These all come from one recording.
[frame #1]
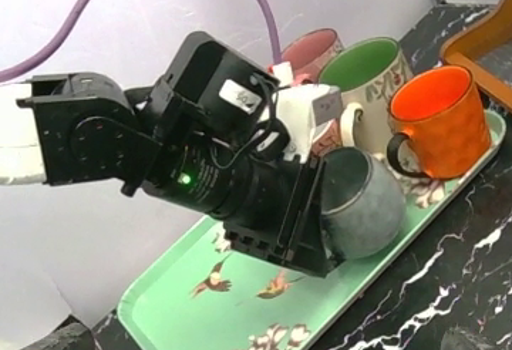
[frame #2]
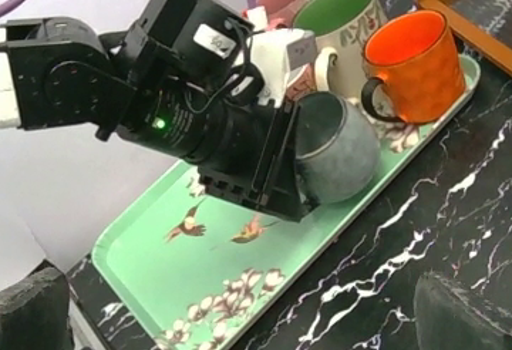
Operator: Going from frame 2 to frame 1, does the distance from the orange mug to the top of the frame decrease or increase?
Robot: Increase.
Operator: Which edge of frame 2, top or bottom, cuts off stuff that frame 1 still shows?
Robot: Top.
